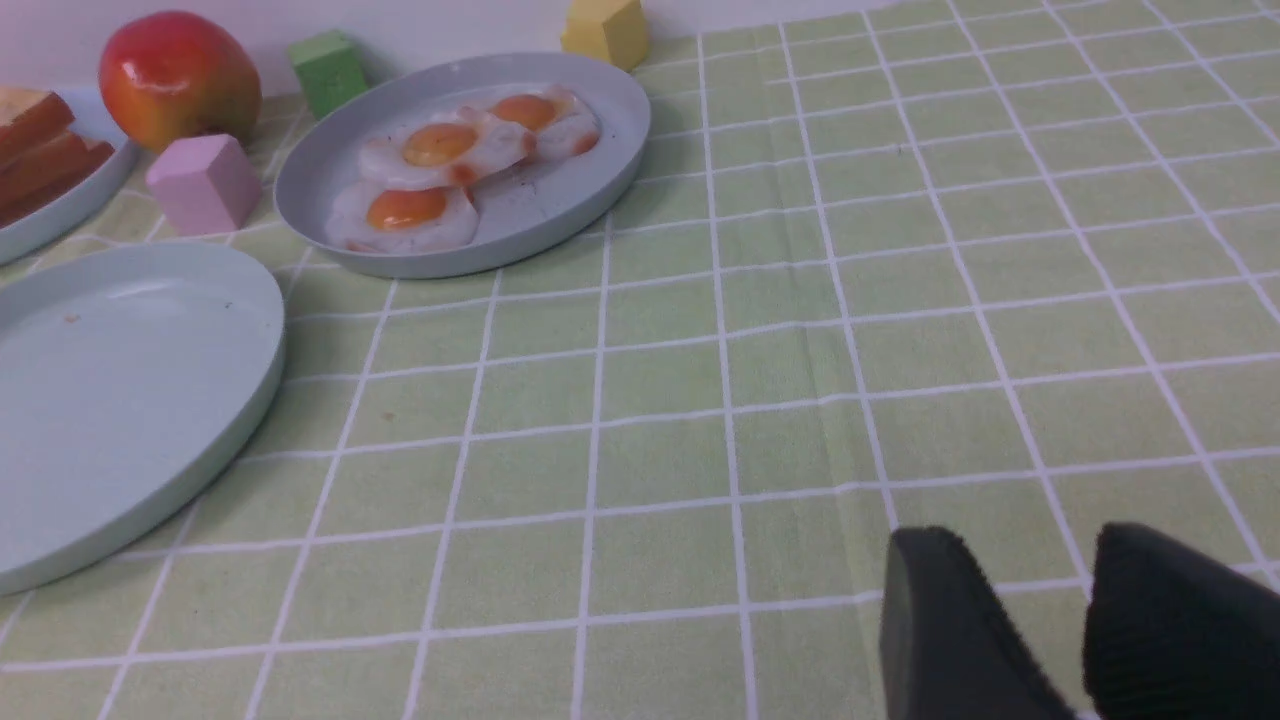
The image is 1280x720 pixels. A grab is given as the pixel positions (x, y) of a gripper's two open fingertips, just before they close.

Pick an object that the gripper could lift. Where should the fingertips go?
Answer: [[472, 237], [491, 307]]

